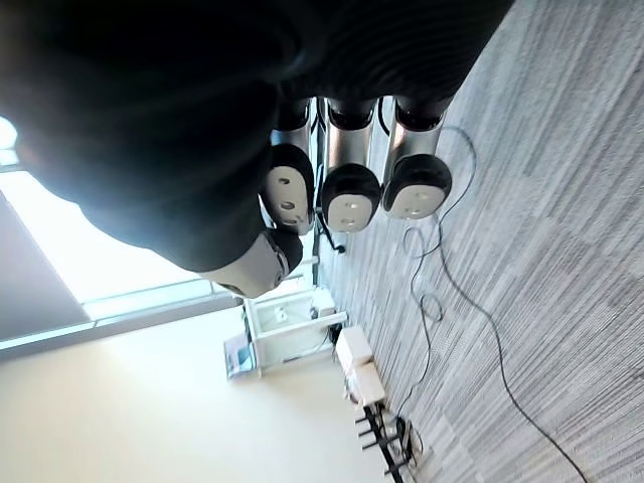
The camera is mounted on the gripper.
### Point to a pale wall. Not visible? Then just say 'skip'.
[151, 403]

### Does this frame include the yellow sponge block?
nope

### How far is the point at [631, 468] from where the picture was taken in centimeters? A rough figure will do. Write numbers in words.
sixty-seven centimetres

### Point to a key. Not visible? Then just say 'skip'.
skip

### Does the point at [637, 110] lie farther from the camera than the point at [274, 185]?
yep

